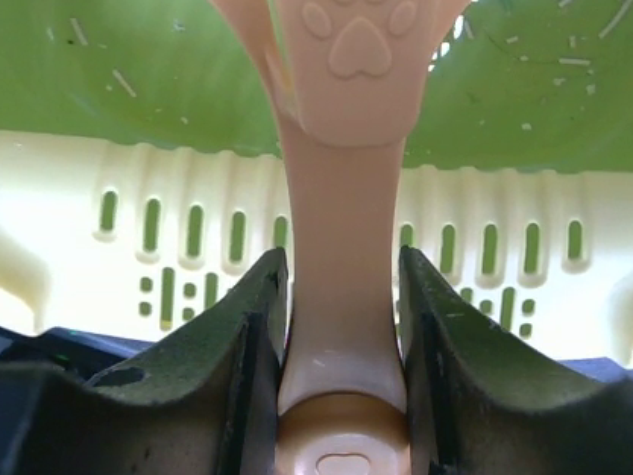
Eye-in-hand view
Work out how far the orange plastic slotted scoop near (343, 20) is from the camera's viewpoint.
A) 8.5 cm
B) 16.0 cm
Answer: A) 8.5 cm
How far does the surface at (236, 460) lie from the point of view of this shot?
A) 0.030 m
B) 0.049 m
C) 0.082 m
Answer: C) 0.082 m
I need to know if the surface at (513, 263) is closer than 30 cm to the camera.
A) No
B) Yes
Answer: B) Yes
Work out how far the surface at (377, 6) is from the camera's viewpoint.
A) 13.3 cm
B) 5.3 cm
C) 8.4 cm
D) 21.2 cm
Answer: C) 8.4 cm
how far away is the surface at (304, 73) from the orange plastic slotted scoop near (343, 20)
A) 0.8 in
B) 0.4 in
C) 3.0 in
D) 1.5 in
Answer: B) 0.4 in
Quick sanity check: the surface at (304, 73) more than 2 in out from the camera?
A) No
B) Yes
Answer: B) Yes
